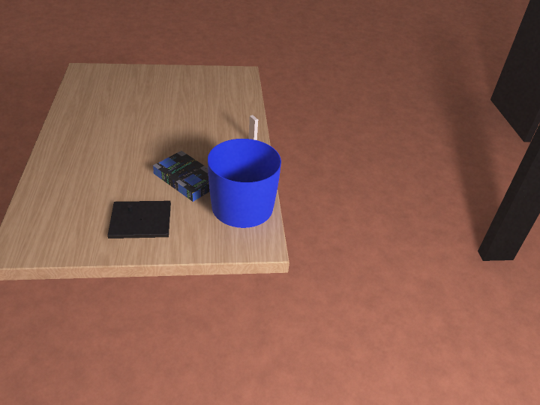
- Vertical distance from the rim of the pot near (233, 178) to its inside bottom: 0.11 m
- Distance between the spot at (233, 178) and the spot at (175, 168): 0.12 m
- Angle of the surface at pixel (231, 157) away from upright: 3°
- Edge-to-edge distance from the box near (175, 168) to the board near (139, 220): 0.03 m
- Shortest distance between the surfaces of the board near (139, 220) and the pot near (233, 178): 0.08 m
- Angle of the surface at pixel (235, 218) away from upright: 5°
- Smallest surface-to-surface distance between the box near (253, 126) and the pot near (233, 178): 0.14 m
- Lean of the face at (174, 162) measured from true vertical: 90°
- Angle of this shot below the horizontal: 41°
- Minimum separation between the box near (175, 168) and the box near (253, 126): 0.15 m
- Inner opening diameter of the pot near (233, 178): 0.13 m
